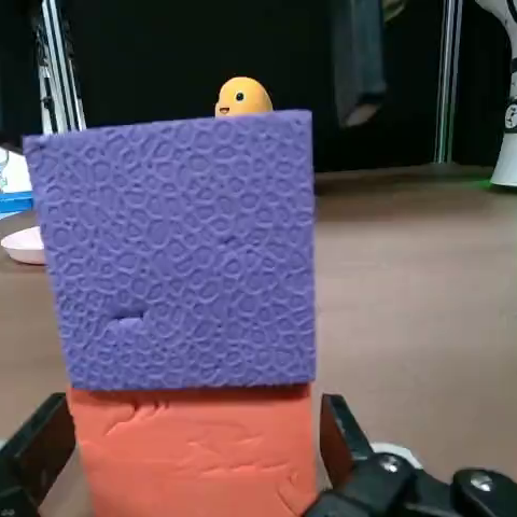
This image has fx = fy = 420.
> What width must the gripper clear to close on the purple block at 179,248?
approx. 61 mm
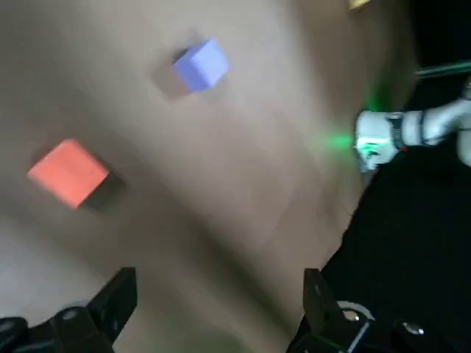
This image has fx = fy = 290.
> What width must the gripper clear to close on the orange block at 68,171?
approx. 69 mm
